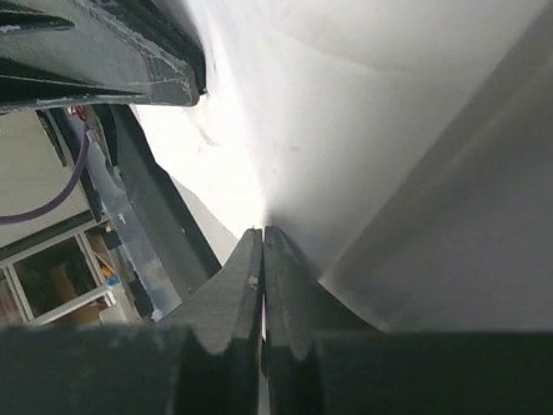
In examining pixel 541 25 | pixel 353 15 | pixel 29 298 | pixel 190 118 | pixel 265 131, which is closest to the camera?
pixel 541 25

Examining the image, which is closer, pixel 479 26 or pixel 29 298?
pixel 479 26

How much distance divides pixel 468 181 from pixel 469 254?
0.057ft

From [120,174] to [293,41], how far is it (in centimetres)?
30.1

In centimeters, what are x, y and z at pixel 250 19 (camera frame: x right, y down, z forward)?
(-0.7, -4.7, 12.0)

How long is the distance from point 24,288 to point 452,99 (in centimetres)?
278.2

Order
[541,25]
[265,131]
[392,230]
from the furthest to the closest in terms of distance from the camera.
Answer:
[265,131], [392,230], [541,25]

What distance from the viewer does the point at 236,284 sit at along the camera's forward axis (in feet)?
0.33

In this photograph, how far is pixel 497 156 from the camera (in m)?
0.08

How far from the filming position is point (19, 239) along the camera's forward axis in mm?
2482

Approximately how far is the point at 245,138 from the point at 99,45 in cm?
4.9

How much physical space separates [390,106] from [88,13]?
85mm

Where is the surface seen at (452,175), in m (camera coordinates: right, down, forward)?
(0.032, -0.006, 0.090)

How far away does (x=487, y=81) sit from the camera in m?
0.07

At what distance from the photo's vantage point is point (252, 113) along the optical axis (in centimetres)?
13.9

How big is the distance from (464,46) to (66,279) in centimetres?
277.8

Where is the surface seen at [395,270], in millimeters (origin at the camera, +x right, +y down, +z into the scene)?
(29, 15, 120)

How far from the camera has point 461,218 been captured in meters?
0.09

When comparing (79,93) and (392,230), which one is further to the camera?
(79,93)

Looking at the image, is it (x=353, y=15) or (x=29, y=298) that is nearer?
(x=353, y=15)

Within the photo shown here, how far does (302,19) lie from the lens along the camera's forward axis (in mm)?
103

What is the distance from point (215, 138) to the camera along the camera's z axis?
165 mm

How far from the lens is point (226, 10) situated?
12.5 centimetres
